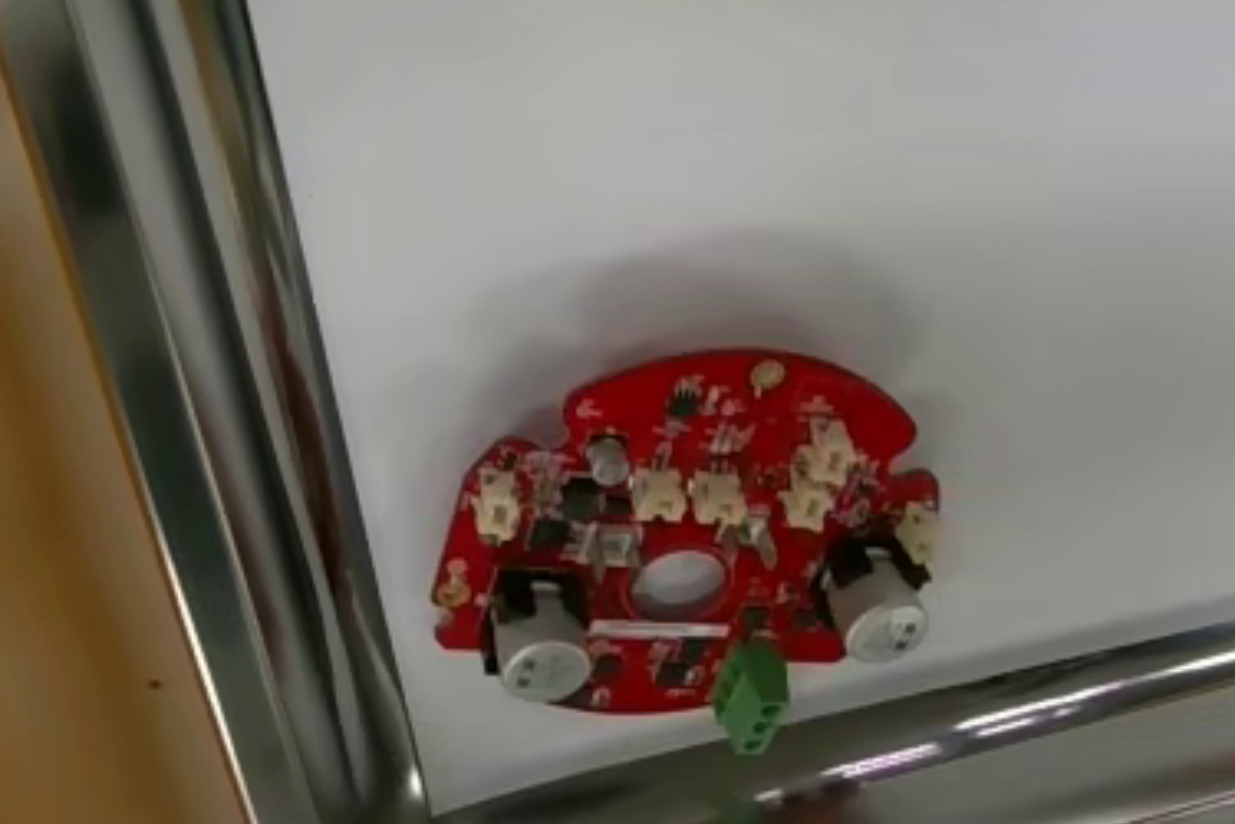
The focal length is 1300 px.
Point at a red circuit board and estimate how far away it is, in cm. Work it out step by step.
Location: (765, 469)
Edge pixels: (439, 606), (895, 465)
Apparent size = sqrt((895 - 439)**2 + (606 - 465)**2) = 477 px
Physical size ~ 8.6 cm
Distance from the camera = focal length * physical size / apparent size = 1300 * 8.6 / 477 = 23.4 cm
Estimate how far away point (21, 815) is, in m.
0.249
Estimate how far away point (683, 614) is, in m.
0.247
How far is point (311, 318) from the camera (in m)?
0.212
